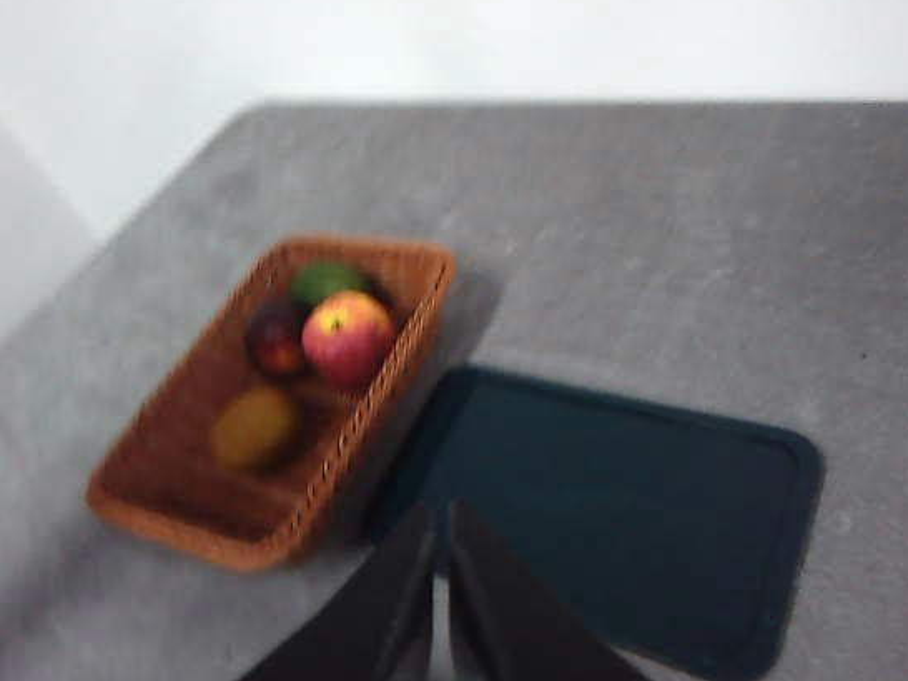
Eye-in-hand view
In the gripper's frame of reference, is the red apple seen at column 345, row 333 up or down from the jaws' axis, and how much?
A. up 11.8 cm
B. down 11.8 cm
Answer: B.
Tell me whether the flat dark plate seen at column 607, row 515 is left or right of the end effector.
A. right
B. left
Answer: A.
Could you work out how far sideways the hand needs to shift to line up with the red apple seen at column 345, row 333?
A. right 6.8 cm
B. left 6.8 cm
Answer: B.
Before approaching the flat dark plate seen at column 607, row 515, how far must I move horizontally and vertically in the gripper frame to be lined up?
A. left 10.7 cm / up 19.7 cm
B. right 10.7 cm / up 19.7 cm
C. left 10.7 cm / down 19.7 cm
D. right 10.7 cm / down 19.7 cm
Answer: D.
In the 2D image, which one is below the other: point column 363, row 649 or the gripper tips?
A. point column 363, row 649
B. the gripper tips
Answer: A.
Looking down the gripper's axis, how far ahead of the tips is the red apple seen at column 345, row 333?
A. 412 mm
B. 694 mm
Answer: A.
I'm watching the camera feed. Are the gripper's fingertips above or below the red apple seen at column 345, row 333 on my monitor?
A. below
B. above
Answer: A.
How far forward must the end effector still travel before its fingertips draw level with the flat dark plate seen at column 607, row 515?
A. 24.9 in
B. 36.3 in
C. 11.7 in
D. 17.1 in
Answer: C.
